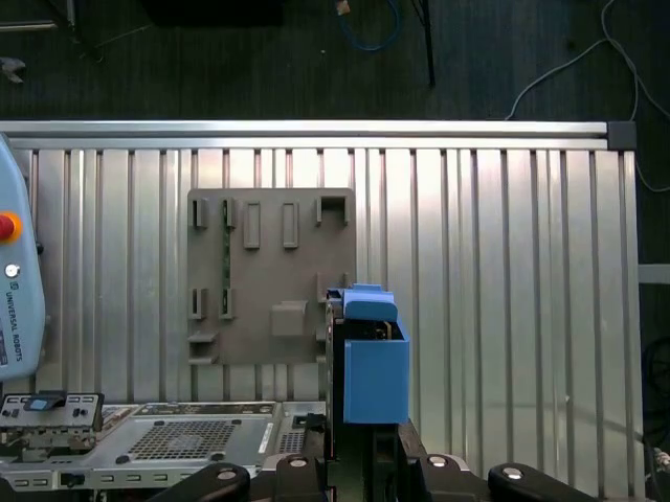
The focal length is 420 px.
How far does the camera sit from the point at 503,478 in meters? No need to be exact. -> 0.10
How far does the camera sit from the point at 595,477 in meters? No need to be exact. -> 0.53
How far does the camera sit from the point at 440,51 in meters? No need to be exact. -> 1.38
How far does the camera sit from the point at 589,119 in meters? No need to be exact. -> 1.39
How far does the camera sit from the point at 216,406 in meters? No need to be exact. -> 0.49
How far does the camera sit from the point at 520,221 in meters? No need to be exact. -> 0.53
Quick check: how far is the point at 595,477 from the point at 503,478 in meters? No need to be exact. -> 0.57
